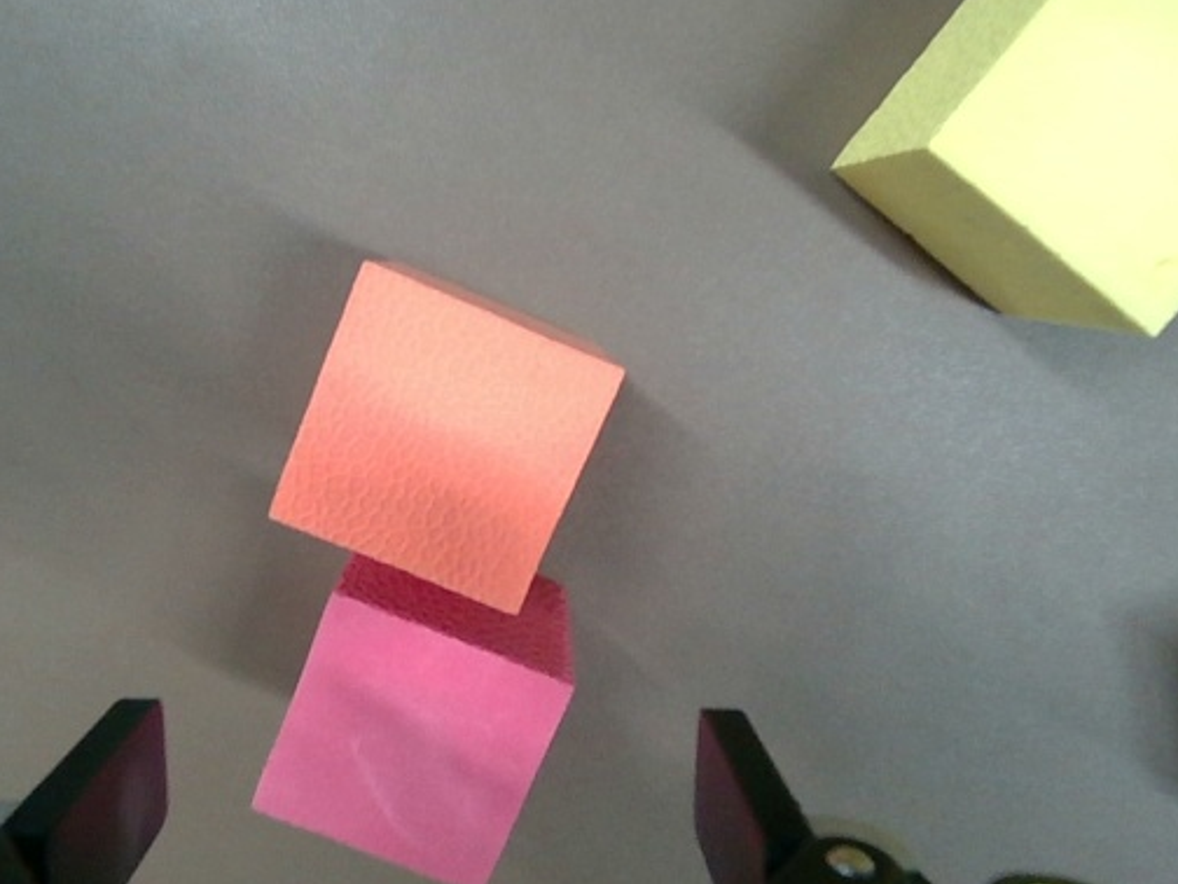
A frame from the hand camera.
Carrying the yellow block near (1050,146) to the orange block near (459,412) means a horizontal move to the left in the frame.
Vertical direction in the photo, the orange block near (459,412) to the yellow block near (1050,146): up.
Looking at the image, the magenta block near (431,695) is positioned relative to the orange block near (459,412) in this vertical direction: down.
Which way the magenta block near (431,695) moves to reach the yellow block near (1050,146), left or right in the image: right.
